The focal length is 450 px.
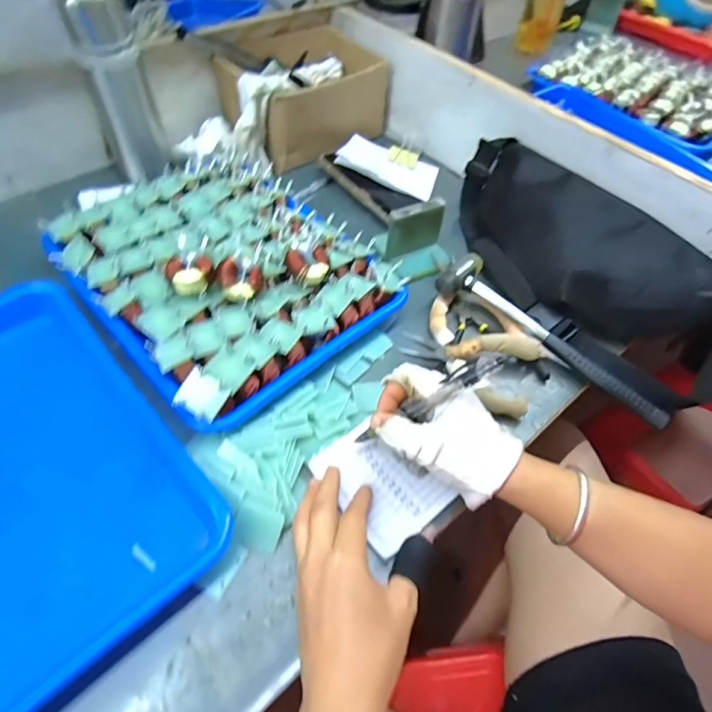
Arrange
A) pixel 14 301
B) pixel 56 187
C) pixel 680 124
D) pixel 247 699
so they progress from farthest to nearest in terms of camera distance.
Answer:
pixel 680 124 → pixel 56 187 → pixel 14 301 → pixel 247 699

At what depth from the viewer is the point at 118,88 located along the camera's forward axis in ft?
1.647

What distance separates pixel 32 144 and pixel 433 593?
0.849m

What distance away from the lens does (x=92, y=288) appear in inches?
16.73

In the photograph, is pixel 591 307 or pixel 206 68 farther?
pixel 206 68

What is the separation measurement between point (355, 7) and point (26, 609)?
783 millimetres

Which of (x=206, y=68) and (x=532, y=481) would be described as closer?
(x=532, y=481)

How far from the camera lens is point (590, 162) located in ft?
1.595

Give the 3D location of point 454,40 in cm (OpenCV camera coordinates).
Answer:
(13.4, -43.2, 61.8)

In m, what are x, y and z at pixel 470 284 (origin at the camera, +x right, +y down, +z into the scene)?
(0.119, -0.074, 0.468)

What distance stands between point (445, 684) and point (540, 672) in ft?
0.349

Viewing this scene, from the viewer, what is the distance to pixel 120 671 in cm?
28.2

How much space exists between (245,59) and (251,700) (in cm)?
70.6

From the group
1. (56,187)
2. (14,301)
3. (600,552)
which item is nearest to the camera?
(600,552)

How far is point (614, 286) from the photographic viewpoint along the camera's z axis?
1.480ft

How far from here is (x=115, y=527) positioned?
0.349 m

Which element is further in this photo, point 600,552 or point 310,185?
point 310,185

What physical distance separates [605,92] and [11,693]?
99.1cm

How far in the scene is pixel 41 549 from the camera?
0.336 metres

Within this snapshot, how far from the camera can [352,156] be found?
0.624 m

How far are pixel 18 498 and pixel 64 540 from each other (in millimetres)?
57

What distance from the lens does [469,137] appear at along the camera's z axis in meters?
0.591

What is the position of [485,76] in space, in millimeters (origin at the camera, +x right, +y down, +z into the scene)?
(154, -332, 538)
